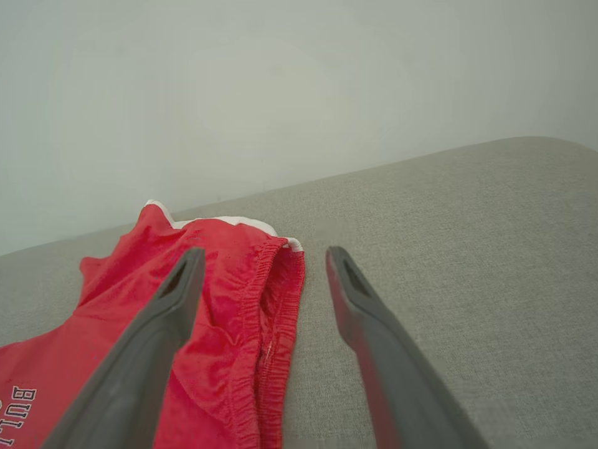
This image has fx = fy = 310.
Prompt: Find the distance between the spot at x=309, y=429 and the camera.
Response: about 0.181 meters

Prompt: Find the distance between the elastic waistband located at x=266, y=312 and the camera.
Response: about 0.230 meters

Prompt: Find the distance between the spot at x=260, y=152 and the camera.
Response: about 0.591 meters

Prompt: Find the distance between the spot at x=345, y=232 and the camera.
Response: about 0.316 meters

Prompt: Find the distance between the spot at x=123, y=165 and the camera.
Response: about 0.592 meters

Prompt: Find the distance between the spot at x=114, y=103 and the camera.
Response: about 0.526 meters

